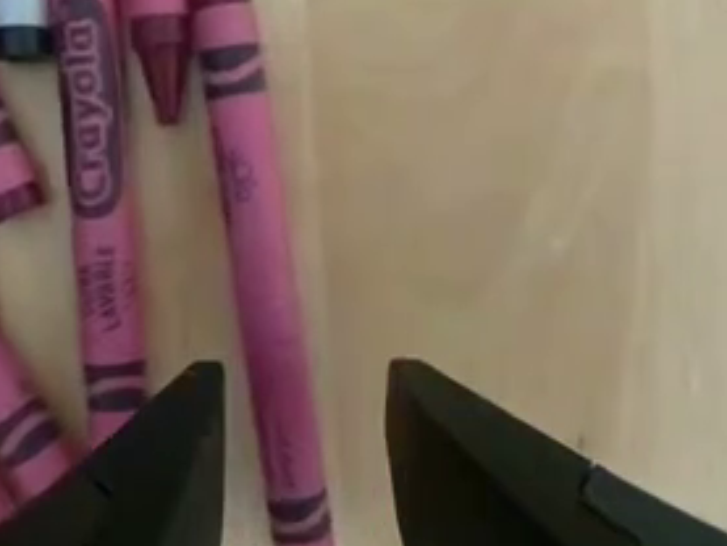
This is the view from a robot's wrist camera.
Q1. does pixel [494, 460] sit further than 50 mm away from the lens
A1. Yes.

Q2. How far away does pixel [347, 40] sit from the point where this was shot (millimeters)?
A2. 116 mm.

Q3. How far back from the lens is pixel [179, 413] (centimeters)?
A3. 8.5 cm.

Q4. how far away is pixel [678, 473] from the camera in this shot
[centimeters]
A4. 13.1 cm.

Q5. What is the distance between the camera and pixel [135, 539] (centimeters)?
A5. 6.1 cm.

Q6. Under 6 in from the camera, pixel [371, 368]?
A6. Yes.

